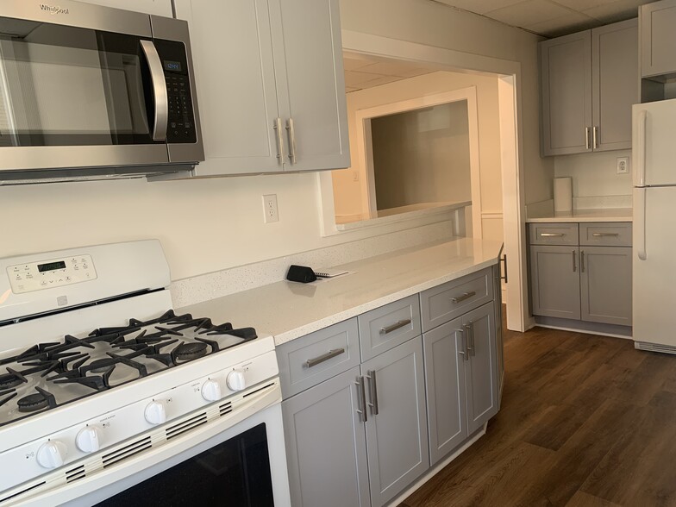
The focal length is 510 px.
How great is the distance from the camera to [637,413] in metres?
2.71

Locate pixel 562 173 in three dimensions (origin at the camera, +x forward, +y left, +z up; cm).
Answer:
(445, -196, 70)

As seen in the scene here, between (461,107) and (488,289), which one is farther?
(461,107)

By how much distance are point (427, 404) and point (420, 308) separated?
42cm

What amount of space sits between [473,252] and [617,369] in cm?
145

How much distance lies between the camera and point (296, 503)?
1612mm

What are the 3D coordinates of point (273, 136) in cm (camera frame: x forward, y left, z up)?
(186, 23, 43)

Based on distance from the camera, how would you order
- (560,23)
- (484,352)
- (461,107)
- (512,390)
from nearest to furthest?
(484,352), (512,390), (560,23), (461,107)

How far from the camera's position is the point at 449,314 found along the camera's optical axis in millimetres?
2240

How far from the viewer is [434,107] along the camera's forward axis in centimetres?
593

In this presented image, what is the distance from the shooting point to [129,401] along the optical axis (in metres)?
1.13

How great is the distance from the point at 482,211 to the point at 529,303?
3.95 ft

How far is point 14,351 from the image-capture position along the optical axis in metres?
1.45

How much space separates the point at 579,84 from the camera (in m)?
3.97

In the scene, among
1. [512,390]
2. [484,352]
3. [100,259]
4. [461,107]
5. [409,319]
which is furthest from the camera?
[461,107]

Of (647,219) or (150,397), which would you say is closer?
(150,397)

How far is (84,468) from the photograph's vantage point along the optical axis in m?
1.06

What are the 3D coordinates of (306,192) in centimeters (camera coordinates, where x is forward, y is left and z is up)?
(243, 15, 29)

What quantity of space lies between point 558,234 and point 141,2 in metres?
3.38

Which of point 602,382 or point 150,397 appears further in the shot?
point 602,382

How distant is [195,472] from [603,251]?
11.3 ft

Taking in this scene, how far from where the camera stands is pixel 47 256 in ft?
5.08

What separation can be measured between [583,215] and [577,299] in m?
0.67
